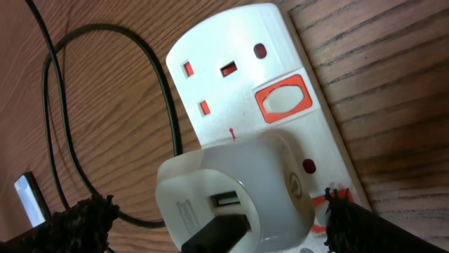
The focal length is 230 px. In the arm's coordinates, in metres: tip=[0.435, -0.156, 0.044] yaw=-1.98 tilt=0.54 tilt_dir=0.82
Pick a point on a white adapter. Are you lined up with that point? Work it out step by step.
White adapter: pixel (238, 190)
Going straight down, the gripper lands at: (222, 209)
Error right in the image ≈ 0.010 m
Error up in the image ≈ 0.016 m
Image right, in the arm's axes = (cos(yaw), sin(yaw)) = (cos(-1.98), sin(-1.98)) = (-0.398, -0.917)
Image up, in the arm's axes = (-sin(yaw), cos(yaw)) = (0.917, -0.398)
Move = error right * image right + error up * image up = 0.010 * (-0.398, -0.917) + 0.016 * (0.917, -0.398) = (0.011, -0.016) m
Target = tip + move = (0.435, -0.156) + (0.011, -0.016) = (0.446, -0.172) m
Length of the move = sqrt(0.011^2 + (-0.016)^2) = 0.019 m
Lined up (within 0.02 m)? 0.019 < 0.02, so yes
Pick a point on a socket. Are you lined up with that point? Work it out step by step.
Socket: pixel (246, 48)
Going straight down, the gripper lands at: (222, 209)
Error right in the image ≈ -0.003 m
Error up in the image ≈ 0.065 m
Image right, in the arm's axes = (cos(yaw), sin(yaw)) = (cos(-1.98), sin(-1.98)) = (-0.398, -0.917)
Image up, in the arm's axes = (-sin(yaw), cos(yaw)) = (0.917, -0.398)
Move = error right * image right + error up * image up = -0.003 * (-0.398, -0.917) + 0.065 * (0.917, -0.398) = (0.061, -0.023) m
Target = tip + move = (0.435, -0.156) + (0.061, -0.023) = (0.496, -0.179) m
Length of the move = sqrt(0.061^2 + (-0.023)^2) = 0.065 m
Lined up (within 0.02 m)? 0.065 >= 0.02, so no
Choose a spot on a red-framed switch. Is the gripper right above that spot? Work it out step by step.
Red-framed switch: pixel (283, 100)
Going straight down, the gripper lands at: (222, 209)
Error right in the image ≈ 0.015 m
Error up in the image ≈ 0.044 m
Image right, in the arm's axes = (cos(yaw), sin(yaw)) = (cos(-1.98), sin(-1.98)) = (-0.398, -0.917)
Image up, in the arm's axes = (-sin(yaw), cos(yaw)) = (0.917, -0.398)
Move = error right * image right + error up * image up = 0.015 * (-0.398, -0.917) + 0.044 * (0.917, -0.398) = (0.034, -0.031) m
Target = tip + move = (0.435, -0.156) + (0.034, -0.031) = (0.469, -0.187) m
Length of the move = sqrt(0.034^2 + (-0.031)^2) = 0.046 m
Lined up (within 0.02 m)? 0.046 >= 0.02, so no
